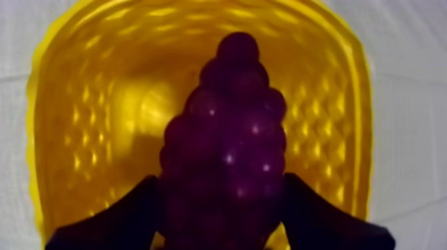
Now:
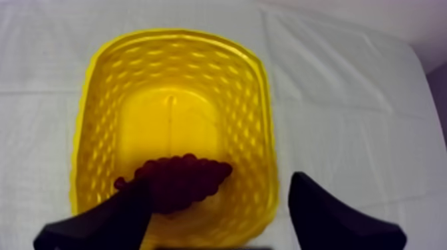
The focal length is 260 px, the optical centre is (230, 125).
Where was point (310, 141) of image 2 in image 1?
[381, 130]
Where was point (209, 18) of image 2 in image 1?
out of view
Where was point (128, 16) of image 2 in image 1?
out of view
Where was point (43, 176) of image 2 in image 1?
[28, 198]
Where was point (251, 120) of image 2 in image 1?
[327, 132]
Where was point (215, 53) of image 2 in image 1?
[273, 12]
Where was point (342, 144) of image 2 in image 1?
[412, 131]
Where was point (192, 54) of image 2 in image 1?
[230, 11]
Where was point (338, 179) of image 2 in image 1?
[402, 176]
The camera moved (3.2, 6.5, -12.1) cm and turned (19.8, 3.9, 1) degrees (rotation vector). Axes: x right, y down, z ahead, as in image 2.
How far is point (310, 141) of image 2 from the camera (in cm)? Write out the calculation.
In image 1: (381, 130)
Lens distortion: too large to triangulate
Depth ≈ 36.7 cm
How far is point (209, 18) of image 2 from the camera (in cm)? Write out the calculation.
In image 1: out of view, so can't triangulate
Depth ≈ 39.2 cm
